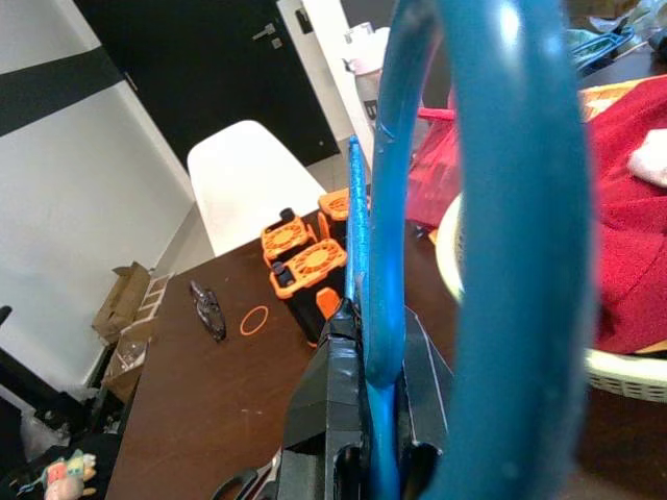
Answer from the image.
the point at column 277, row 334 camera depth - 0.501 metres
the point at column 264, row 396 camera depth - 0.428 metres
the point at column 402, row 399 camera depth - 0.069 metres
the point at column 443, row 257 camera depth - 0.334 metres
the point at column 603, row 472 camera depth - 0.250 metres
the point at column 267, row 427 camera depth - 0.391 metres
